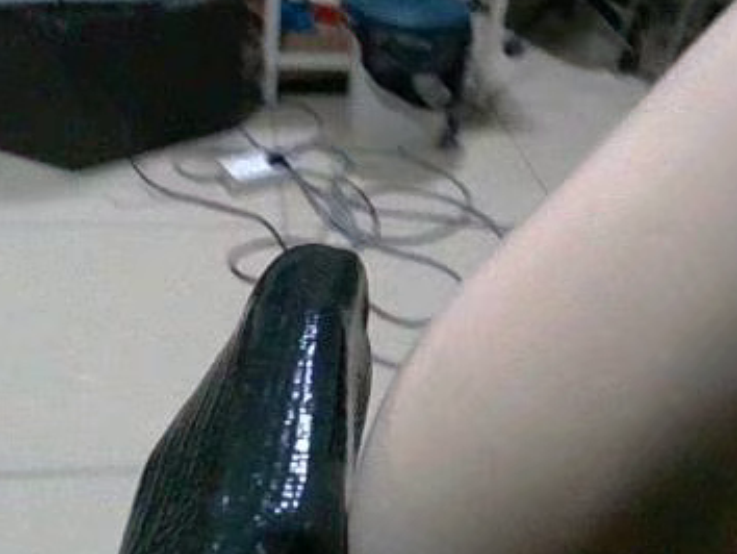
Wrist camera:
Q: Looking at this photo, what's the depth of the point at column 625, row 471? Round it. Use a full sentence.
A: Measured from the camera, the point at column 625, row 471 is 7 cm away.
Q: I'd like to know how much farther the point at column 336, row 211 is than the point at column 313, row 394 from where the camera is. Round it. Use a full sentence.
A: Taking the point at column 313, row 394 as the reference, the point at column 336, row 211 is farther away by 134 cm.
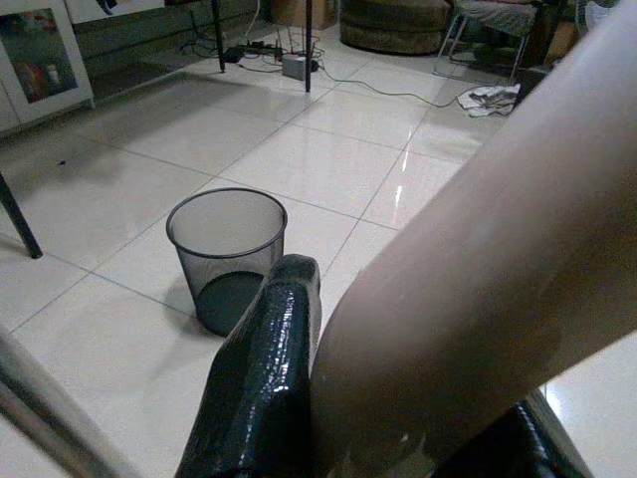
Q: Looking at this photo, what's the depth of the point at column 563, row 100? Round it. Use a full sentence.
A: Measured from the camera, the point at column 563, row 100 is 6 cm away.
